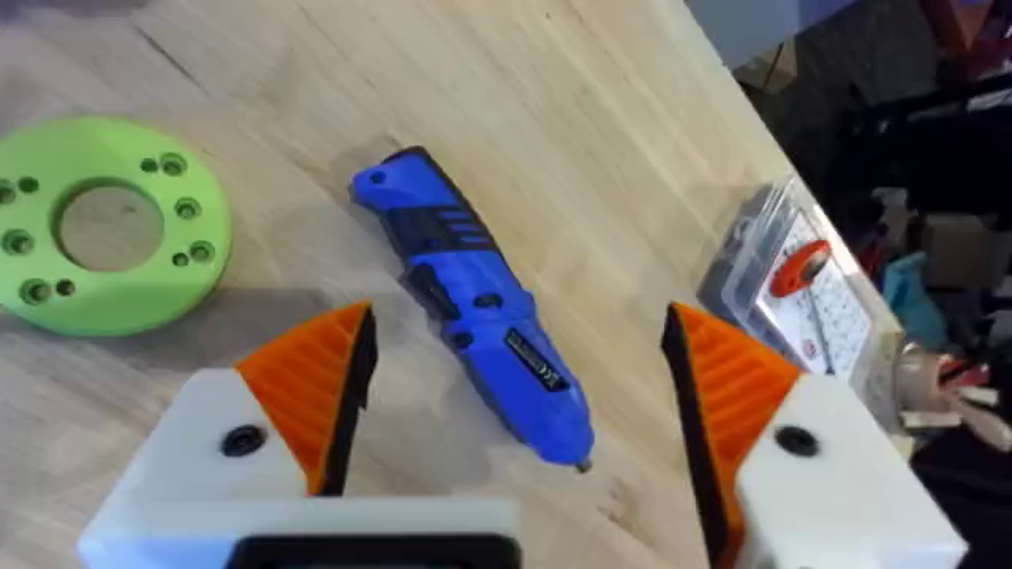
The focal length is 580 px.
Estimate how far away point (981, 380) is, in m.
0.581
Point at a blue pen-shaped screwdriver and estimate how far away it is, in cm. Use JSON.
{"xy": [473, 308], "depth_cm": 30.0}
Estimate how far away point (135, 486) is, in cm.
10.2
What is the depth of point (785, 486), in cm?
10.5
